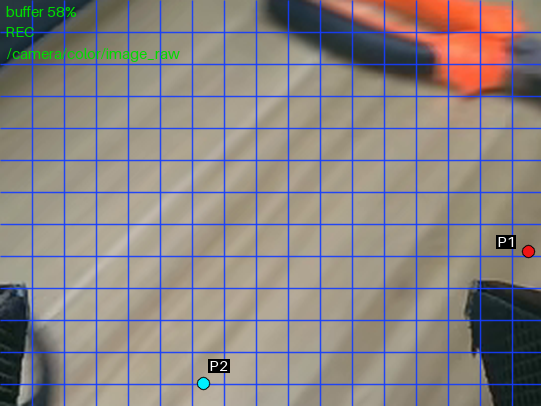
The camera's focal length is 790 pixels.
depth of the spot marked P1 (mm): 287
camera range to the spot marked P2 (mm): 244
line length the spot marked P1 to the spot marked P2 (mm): 126
